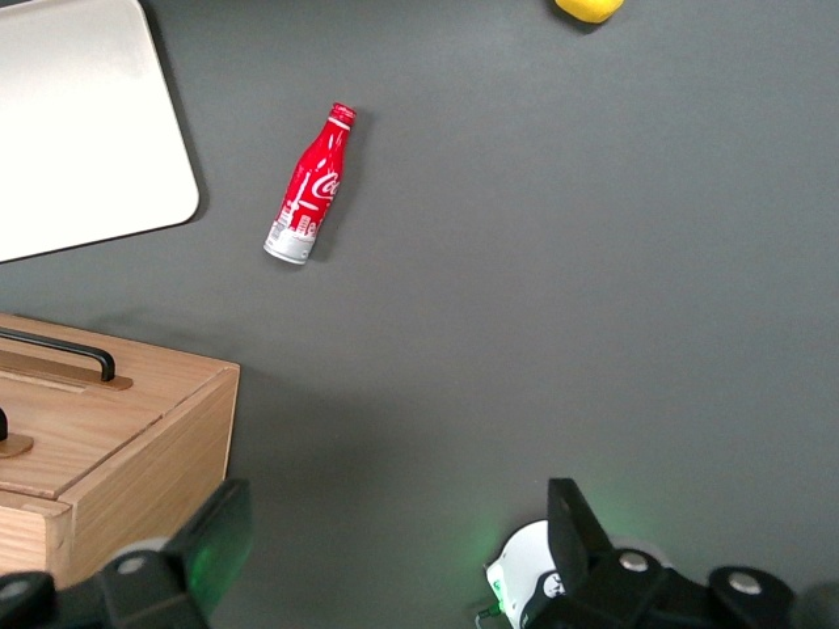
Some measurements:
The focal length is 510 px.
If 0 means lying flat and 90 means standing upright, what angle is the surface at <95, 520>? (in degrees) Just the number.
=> 89
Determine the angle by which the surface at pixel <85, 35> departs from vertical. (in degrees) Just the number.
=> 89
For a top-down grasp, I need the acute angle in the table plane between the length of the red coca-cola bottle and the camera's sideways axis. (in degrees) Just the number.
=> 65
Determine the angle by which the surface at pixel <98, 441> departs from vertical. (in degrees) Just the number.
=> 1
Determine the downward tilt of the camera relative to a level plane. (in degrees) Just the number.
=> 77
